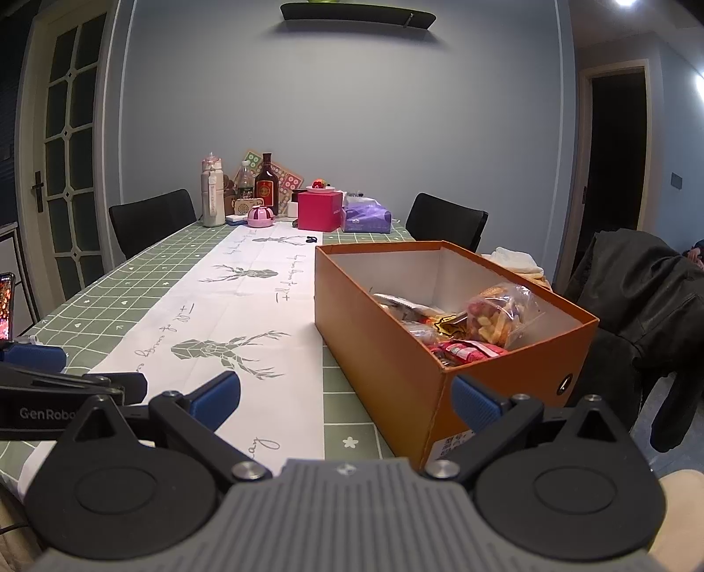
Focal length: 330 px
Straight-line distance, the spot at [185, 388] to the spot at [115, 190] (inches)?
around 54.9 inches
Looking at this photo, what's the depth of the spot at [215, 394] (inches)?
around 4.2 inches
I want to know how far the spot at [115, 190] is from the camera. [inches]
around 47.1 inches
